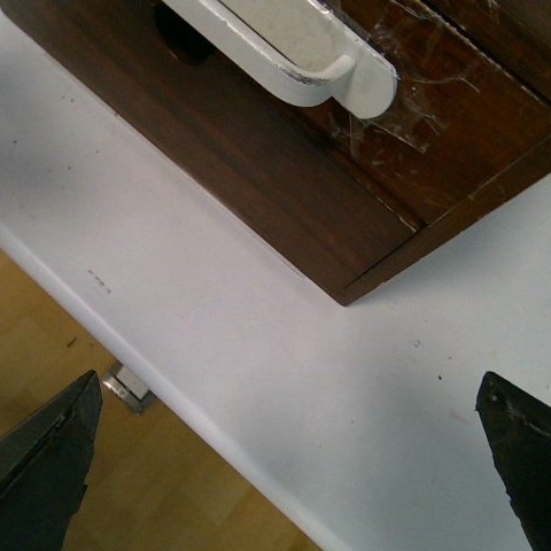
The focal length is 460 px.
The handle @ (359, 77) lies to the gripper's right.
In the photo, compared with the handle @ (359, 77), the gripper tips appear lower.
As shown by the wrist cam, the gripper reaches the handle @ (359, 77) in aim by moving up.
